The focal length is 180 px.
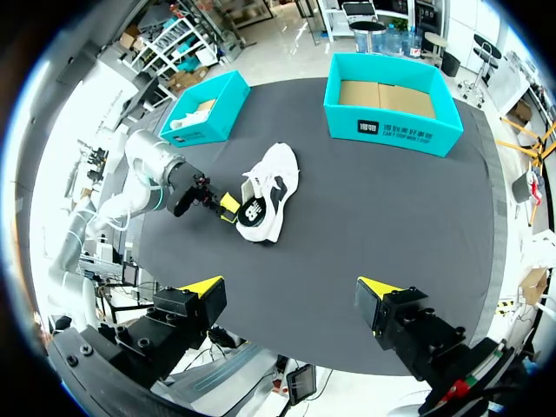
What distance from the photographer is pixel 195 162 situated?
68.1cm

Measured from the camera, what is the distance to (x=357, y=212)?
443 mm

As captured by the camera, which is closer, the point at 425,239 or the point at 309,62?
the point at 425,239

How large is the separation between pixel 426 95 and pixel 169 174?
86.7 centimetres

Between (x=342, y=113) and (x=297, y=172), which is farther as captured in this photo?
(x=297, y=172)

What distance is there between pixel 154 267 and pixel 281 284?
65.0 centimetres

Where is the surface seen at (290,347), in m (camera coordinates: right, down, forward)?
(-0.004, 0.374, 0.413)

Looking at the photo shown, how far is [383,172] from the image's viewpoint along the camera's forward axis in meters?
0.44

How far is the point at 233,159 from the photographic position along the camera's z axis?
0.61 metres

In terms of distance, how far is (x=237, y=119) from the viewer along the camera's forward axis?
657mm

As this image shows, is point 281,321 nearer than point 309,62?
Yes

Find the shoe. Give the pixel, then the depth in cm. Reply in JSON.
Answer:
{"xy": [270, 187], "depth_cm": 43.7}

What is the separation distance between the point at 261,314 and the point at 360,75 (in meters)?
0.86

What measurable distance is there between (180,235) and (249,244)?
33.3 centimetres

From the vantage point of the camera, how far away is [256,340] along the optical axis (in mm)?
445

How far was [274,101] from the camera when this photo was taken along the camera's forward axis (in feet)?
2.04

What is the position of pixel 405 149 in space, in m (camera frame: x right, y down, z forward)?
(0.328, -0.185, 0.433)

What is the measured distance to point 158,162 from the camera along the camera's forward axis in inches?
13.02
